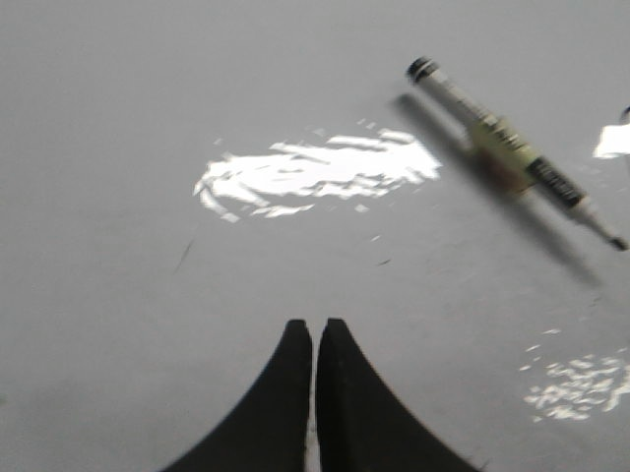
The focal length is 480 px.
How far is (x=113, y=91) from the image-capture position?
24.0 centimetres

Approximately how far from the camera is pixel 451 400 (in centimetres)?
20.0

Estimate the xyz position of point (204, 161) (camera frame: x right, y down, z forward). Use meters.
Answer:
(-0.054, -0.026, 0.234)

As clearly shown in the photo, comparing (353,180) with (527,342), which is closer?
(527,342)

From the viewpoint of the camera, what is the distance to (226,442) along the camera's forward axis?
67 millimetres

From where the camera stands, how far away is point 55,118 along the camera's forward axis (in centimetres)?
22.7

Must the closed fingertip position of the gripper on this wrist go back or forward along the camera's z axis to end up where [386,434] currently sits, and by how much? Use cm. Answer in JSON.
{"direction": "back", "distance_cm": 4.7}

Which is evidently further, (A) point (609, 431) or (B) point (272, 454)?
(A) point (609, 431)

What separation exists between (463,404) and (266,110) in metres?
0.167

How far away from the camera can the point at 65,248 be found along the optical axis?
0.663ft

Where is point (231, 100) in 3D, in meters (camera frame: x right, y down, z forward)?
(-0.044, -0.060, 0.253)

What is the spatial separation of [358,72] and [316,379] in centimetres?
20.7

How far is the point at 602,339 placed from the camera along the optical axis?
22.3 centimetres

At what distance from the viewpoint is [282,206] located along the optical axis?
0.232 m

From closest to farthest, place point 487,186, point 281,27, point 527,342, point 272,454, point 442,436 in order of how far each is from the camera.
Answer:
point 272,454 → point 442,436 → point 527,342 → point 487,186 → point 281,27

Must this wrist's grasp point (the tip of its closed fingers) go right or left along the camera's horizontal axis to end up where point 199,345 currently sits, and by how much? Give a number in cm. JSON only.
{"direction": "left", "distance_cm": 4.6}

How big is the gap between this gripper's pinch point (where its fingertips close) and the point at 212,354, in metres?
0.090

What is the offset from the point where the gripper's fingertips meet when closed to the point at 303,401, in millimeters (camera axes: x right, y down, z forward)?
(-2, -3, -37)

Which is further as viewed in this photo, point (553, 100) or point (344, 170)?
point (553, 100)

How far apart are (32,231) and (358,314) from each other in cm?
14.1

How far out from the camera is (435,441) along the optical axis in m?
0.068

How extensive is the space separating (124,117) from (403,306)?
0.159 meters

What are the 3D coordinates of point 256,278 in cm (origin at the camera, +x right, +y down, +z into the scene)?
(-2.6, 2.7, 21.3)

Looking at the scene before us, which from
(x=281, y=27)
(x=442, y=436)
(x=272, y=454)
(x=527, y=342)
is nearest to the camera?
(x=272, y=454)

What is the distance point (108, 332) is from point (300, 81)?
0.160 m

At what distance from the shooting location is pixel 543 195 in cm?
24.1

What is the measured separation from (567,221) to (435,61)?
119mm
